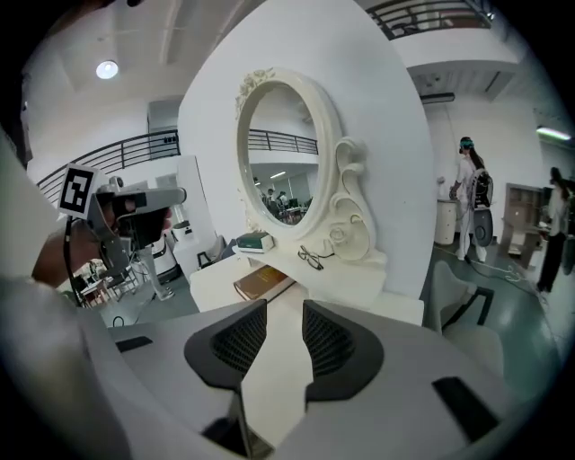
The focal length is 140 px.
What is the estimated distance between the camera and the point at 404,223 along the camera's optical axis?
25.3 cm

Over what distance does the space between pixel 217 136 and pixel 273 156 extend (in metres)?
0.622

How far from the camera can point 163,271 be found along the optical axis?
7.657ft

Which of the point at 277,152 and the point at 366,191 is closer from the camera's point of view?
the point at 366,191

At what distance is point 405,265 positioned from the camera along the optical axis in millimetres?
274

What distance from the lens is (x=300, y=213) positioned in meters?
0.496

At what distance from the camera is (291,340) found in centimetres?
28.0

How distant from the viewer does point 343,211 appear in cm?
33.2

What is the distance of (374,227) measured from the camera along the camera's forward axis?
0.304 metres

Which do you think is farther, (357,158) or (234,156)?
(234,156)

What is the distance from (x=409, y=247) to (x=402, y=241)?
2.4 centimetres

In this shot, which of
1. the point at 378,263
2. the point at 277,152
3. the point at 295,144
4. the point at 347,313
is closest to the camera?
the point at 347,313

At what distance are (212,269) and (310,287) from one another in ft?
2.232

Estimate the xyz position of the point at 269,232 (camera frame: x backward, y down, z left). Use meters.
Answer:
(-0.616, -0.003, 0.073)

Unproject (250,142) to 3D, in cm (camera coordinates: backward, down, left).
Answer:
(-57.3, -43.8, 16.8)

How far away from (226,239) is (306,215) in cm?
118.3

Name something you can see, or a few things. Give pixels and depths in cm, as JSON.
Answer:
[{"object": "table", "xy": [216, 274], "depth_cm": 68.8}, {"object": "bare tabletop", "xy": [273, 315], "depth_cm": 36.6}]

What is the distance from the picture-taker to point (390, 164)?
235 millimetres
